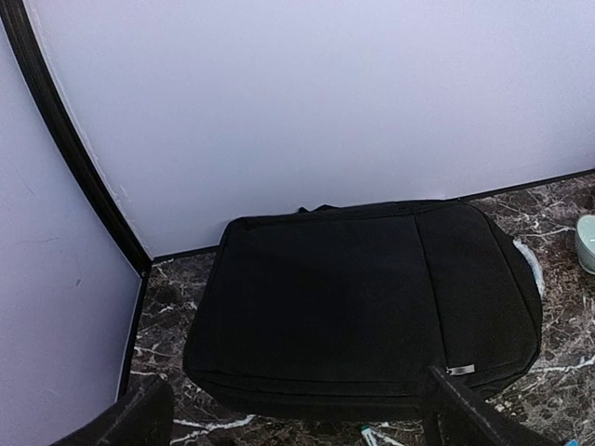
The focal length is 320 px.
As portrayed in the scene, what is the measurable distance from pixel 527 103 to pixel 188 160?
0.635 m

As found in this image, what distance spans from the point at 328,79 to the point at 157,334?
1.547 feet

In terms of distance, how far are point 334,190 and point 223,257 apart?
0.235 m

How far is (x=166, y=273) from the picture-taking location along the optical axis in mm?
558

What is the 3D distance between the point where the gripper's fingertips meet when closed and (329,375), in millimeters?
228

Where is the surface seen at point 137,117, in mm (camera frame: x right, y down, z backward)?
(-235, -165, -436)

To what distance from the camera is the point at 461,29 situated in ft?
1.253

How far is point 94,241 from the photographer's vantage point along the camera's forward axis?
0.495 metres

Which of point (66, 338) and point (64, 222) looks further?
point (64, 222)

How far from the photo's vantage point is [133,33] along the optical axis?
1.160 feet

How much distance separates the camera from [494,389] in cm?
24.2

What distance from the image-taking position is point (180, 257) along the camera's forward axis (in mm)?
593

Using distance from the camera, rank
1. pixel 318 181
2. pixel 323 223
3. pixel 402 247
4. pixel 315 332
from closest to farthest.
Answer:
1. pixel 315 332
2. pixel 402 247
3. pixel 323 223
4. pixel 318 181

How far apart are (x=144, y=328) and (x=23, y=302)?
8.33 inches

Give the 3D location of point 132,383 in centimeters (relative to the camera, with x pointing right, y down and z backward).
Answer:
(-23.5, 23.8, -39.8)

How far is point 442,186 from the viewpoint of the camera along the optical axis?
57.1 centimetres

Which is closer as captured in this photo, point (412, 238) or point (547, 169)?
point (412, 238)

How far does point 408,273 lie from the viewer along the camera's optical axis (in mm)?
372

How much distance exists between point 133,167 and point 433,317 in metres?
0.498

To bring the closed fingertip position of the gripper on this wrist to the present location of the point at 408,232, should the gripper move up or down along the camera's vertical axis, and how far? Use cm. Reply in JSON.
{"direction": "up", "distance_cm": 4.2}

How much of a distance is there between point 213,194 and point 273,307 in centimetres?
25.6

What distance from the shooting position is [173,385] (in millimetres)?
390

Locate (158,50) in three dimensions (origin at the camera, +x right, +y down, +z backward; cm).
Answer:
(-18.4, -24.4, -37.7)

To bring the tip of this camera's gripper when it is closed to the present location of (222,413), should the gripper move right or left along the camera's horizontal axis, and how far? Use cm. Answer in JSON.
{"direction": "left", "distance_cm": 8.7}

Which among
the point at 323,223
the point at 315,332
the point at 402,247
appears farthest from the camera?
the point at 323,223

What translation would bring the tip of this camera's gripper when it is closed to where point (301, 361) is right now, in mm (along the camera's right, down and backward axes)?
(10, 88, -217)
